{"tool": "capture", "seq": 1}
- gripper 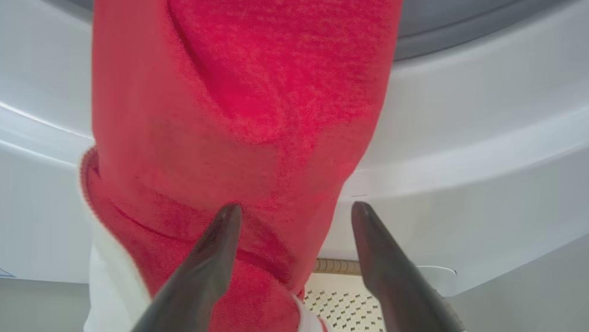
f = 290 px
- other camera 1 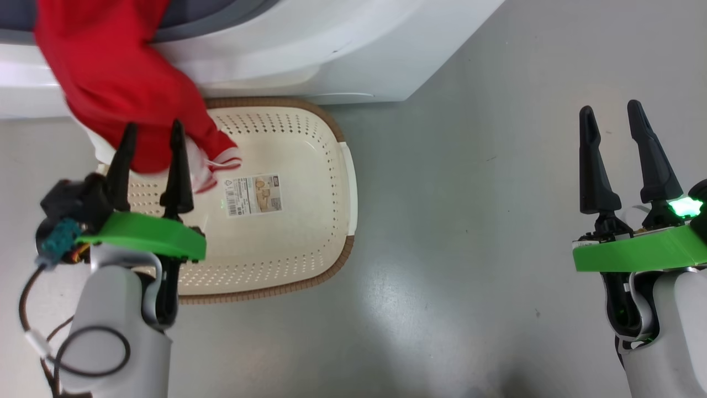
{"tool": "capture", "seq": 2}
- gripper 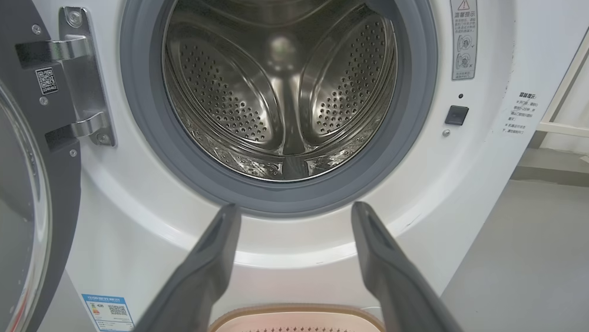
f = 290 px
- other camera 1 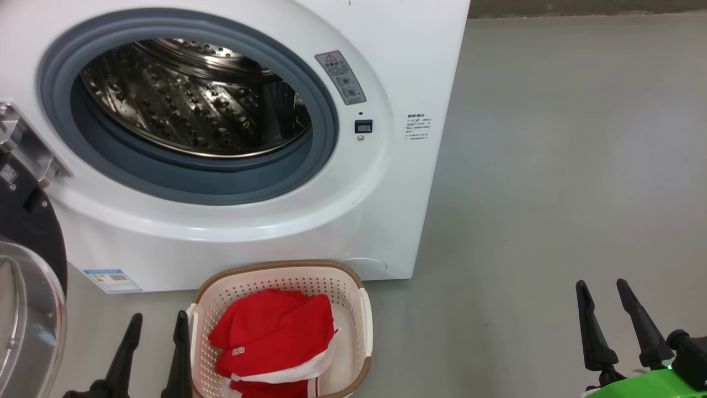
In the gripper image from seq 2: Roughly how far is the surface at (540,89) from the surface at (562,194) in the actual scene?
About 125.2 cm.
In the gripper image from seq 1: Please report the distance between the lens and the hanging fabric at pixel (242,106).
About 9.9 cm.
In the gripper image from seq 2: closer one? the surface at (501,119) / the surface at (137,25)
The surface at (137,25).
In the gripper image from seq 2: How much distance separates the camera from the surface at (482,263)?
About 81.6 cm.
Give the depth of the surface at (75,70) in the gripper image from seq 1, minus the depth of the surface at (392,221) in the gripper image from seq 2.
-27.5 cm.
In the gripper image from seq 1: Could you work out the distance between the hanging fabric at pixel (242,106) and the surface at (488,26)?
About 10.9 cm.
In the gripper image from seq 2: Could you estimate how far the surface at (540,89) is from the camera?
About 31.1 cm.
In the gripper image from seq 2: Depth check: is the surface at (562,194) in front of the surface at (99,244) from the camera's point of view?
No.
